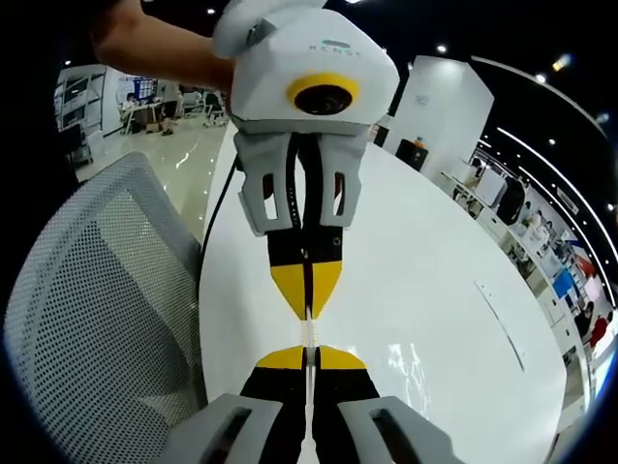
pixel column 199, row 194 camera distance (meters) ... 1.82
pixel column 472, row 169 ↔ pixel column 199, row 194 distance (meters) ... 3.22
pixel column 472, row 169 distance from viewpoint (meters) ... 1.95
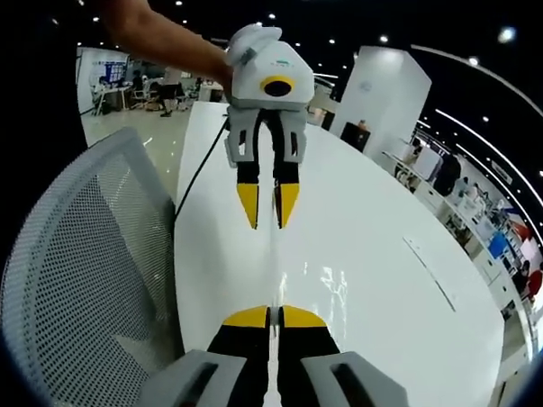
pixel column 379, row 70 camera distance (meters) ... 2.07
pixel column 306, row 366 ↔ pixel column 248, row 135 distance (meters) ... 0.20
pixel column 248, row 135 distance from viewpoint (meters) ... 0.19
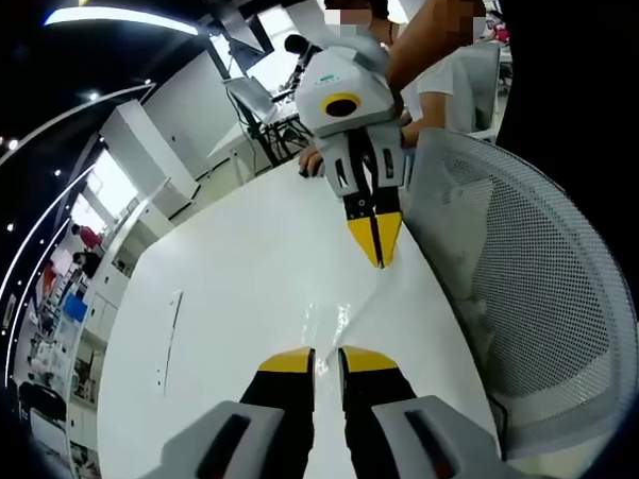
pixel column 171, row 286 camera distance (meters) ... 0.59
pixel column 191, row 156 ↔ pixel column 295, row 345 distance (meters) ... 5.15
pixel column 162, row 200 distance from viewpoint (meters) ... 3.38
